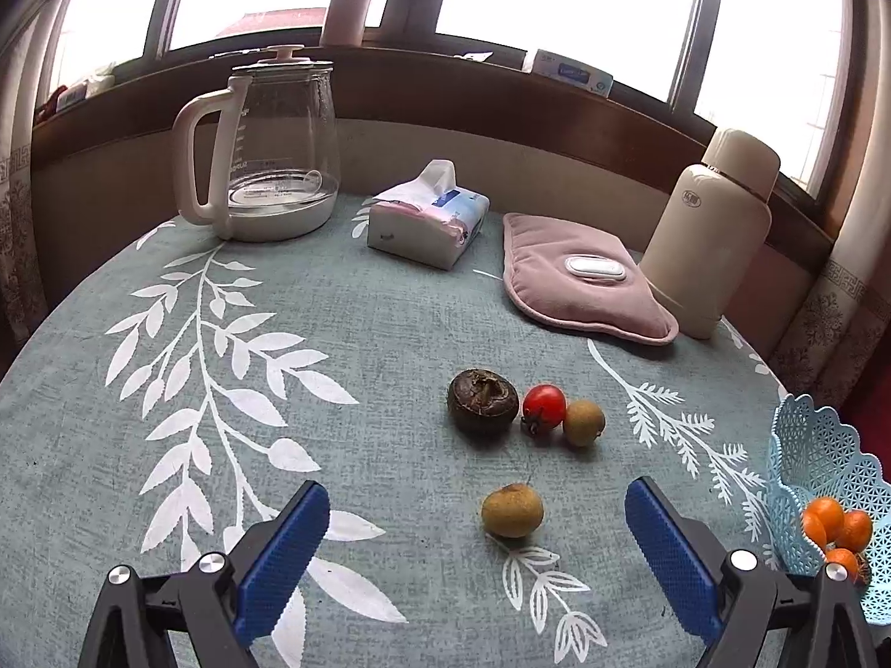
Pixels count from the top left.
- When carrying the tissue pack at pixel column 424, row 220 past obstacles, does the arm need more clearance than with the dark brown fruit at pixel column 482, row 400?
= yes
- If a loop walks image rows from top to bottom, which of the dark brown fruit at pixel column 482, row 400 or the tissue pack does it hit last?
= the dark brown fruit
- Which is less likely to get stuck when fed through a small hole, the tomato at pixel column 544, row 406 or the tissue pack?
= the tomato
